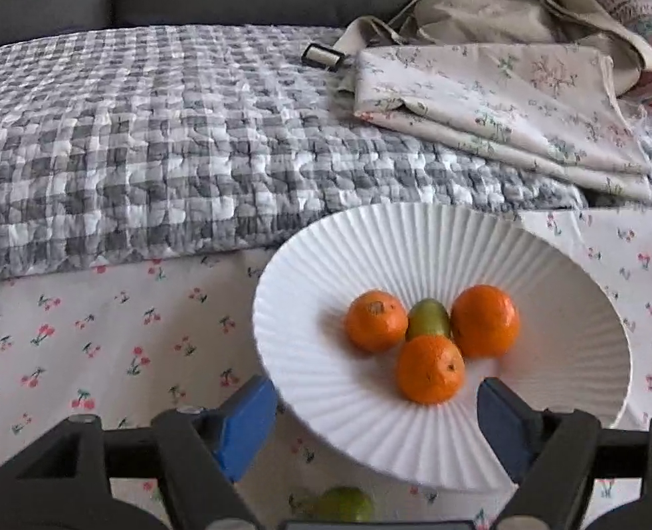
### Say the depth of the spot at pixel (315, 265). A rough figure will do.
about 30 centimeters

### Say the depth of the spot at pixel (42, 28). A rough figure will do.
about 65 centimeters

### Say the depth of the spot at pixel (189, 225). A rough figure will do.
about 34 centimeters

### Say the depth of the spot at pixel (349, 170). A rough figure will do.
about 37 centimeters

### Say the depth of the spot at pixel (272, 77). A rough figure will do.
about 49 centimeters

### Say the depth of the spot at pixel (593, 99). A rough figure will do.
about 48 centimeters

